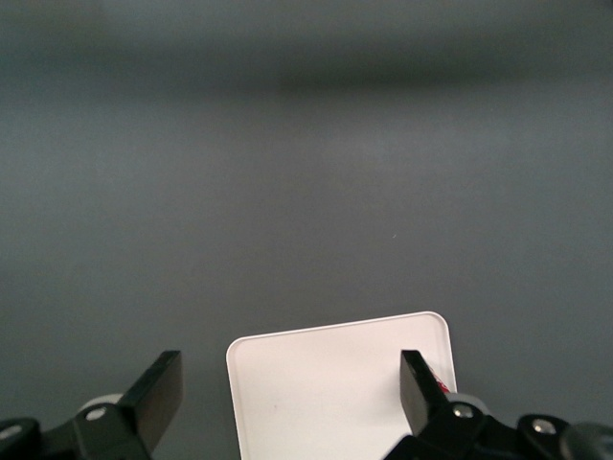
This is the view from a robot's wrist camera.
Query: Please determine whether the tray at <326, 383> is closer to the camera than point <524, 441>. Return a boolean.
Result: false
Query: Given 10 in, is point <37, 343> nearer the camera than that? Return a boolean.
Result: false
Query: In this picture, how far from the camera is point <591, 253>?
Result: Estimated at 62.9 cm.
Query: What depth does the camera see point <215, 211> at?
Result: It's about 63.6 cm away.
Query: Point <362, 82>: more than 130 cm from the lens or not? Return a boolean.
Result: false
